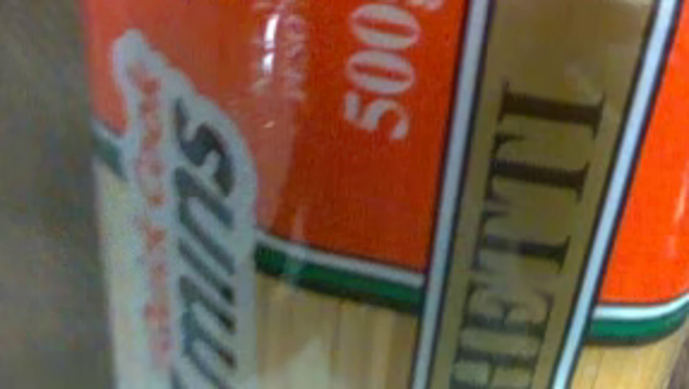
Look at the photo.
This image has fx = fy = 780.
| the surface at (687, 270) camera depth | 3.0 inches |
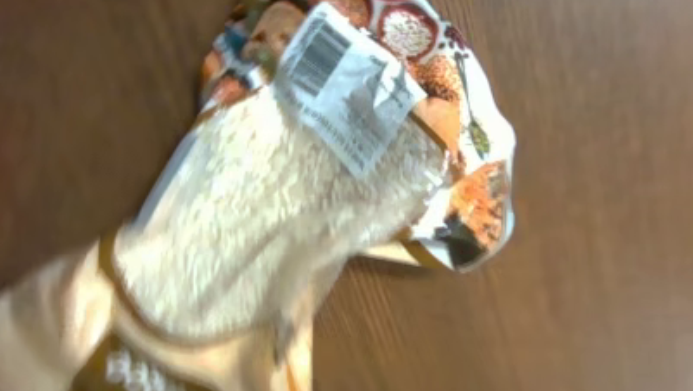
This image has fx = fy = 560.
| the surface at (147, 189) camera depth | 8.9 inches |
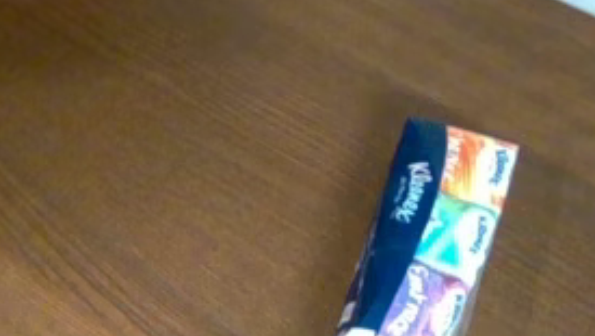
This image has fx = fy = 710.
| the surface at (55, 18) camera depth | 22.8 inches |
